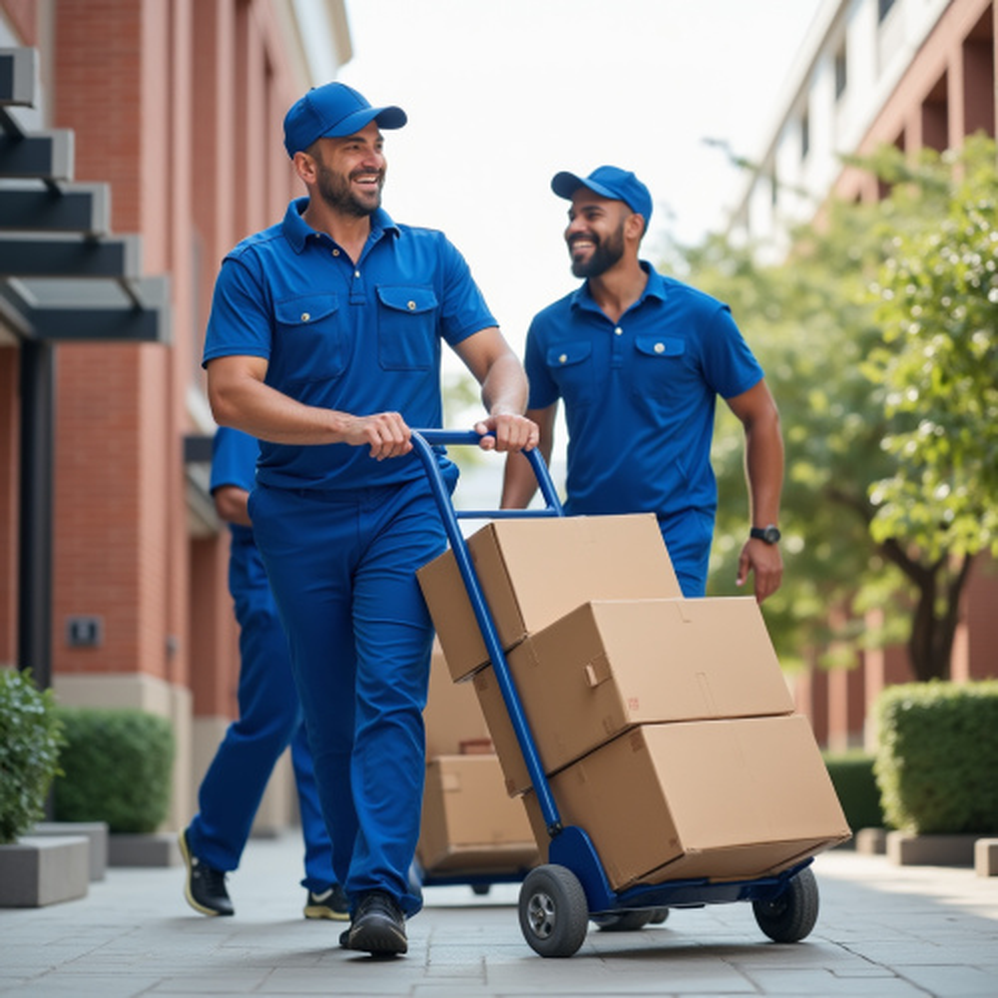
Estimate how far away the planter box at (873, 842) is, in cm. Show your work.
Edge pixels: (855, 841), (886, 841)
Physical span ≈ 21.6 cm
Apparent span = 886 - 855 = 31 px
Focal length ≈ 1810 px
Depth = focal length * physical span / apparent span = 1810 * 21.6 / 31 = 1261.2 cm
